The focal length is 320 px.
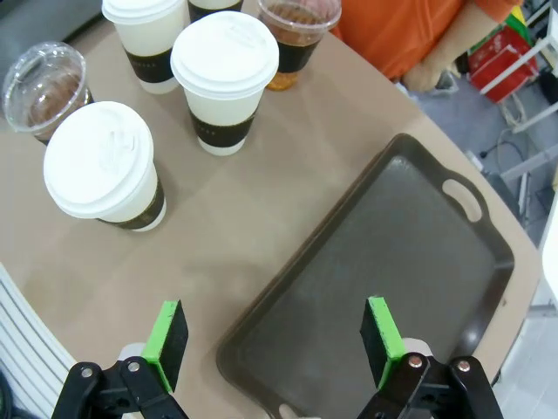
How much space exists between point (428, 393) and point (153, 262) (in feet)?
1.052

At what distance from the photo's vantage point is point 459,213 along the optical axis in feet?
1.400

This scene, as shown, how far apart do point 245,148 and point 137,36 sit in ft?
0.622

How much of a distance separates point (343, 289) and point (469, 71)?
2.107 m

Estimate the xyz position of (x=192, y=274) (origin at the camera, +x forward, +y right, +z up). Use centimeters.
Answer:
(34.6, -9.9, -6.5)

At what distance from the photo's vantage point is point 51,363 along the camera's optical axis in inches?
15.67

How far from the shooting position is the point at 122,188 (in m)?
0.193

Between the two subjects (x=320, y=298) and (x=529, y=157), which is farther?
(x=529, y=157)

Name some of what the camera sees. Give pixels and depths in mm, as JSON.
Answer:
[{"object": "white cup", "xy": [109, 168], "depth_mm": 188}]

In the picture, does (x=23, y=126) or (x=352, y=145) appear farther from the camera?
(x=352, y=145)

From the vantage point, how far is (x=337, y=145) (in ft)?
1.350

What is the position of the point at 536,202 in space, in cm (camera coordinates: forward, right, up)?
(175.3, 186.5, 10.1)

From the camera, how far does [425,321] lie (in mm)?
382

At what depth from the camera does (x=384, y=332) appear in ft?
0.351

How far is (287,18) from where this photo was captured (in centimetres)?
27.9

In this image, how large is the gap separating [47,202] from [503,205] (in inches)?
27.55

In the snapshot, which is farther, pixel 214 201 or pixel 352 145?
pixel 352 145

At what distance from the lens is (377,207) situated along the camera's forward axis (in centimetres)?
40.1
